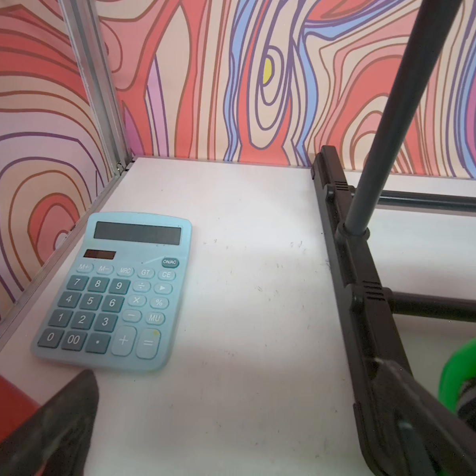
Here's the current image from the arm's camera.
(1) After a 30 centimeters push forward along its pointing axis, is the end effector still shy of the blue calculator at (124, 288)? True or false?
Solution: False
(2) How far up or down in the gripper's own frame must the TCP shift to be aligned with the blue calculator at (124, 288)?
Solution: Down by 7.1 centimeters
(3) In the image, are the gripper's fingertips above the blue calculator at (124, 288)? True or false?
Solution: False
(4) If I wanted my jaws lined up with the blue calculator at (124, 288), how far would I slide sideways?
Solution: Left by 9.8 centimeters
